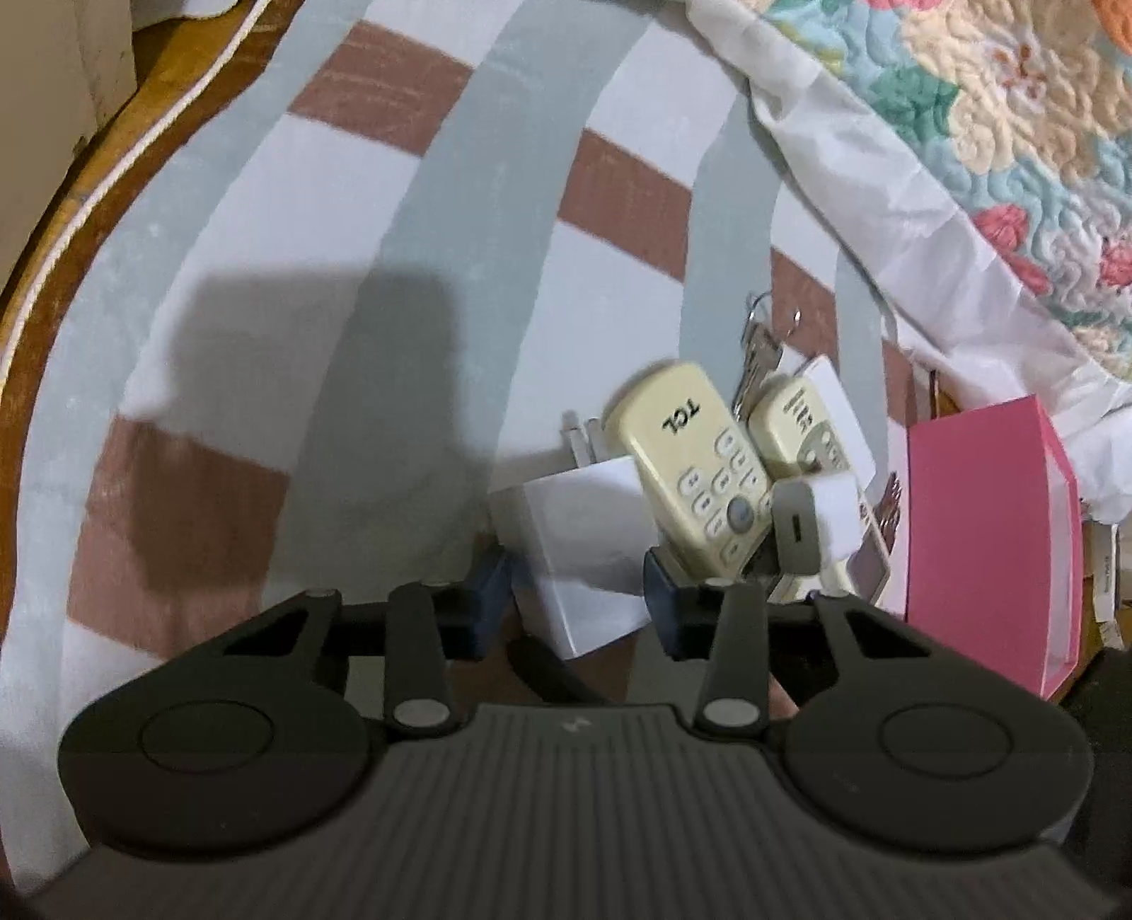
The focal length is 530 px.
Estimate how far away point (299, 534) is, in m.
0.145
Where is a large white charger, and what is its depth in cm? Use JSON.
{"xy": [575, 545], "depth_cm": 15.7}
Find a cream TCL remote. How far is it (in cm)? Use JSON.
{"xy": [697, 461], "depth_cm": 20.7}
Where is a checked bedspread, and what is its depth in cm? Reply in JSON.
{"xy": [298, 213], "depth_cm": 16.2}
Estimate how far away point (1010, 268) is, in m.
0.282
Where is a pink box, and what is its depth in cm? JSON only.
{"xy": [991, 538], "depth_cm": 25.7}
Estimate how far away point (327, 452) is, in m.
0.155
